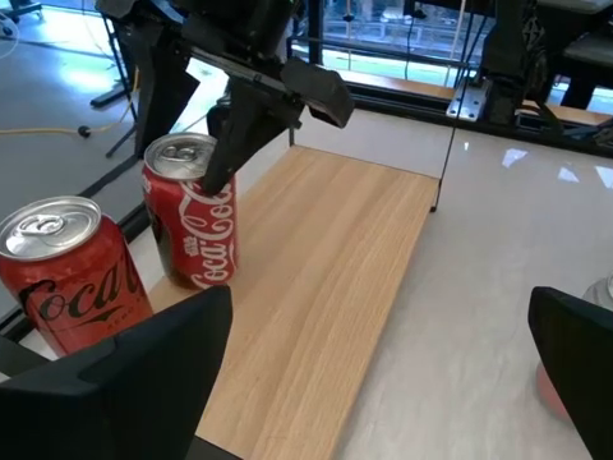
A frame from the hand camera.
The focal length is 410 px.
Question: the surface at column 353, row 436 further from lens than the shelf board at column 337, row 294
Answer: no

Question: i need the depth for the surface at column 225, row 376
Report lengths in inches. Roughly is fine. Number only.
Answer: 12

Question: Let me check the distance from the shelf board at column 337, row 294 to the surface at column 104, row 187. Report lengths in inches. Roughly is fine. Number only.
Answer: 79

Question: Estimate the distance that separates the surface at column 211, row 427 and the surface at column 365, row 242. Report lengths in inches. Roughly is fine. Number only.
Answer: 8

Question: Find which of the surface at column 211, row 427 and the surface at column 104, row 187 lies farther from the camera.
Answer: surface at column 104, row 187

Question: Quick one: depth of the surface at column 365, row 242? Report lengths in inches. Roughly is fine. Number only.
Answer: 16

